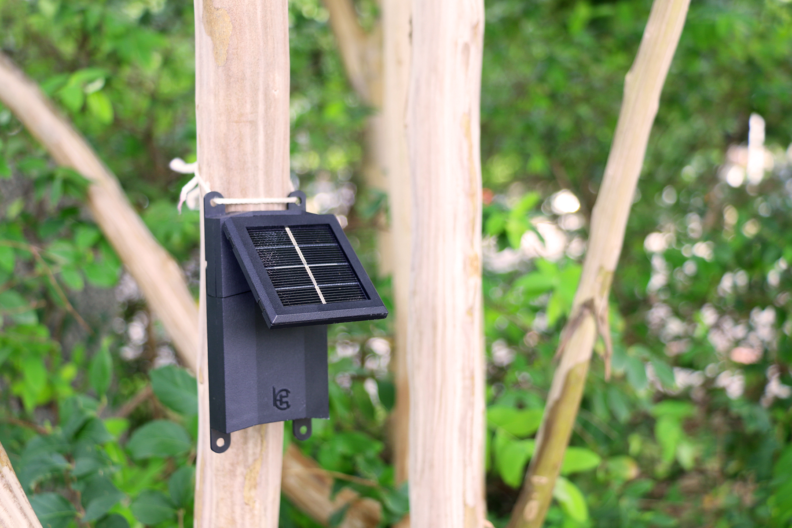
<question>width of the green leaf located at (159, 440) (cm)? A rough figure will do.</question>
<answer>Approx. 3 centimetres.</answer>
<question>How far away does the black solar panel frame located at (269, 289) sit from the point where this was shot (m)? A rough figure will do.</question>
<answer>Approx. 0.42 metres.</answer>
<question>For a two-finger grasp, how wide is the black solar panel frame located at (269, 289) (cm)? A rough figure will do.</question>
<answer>Approx. 6 centimetres.</answer>
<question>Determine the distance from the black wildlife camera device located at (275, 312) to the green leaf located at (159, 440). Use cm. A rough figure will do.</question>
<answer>Approx. 27 centimetres.</answer>
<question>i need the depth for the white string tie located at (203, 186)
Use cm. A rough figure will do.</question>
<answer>Approx. 45 centimetres.</answer>
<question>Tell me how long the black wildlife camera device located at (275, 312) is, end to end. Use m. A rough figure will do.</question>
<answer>Approx. 0.14 metres.</answer>
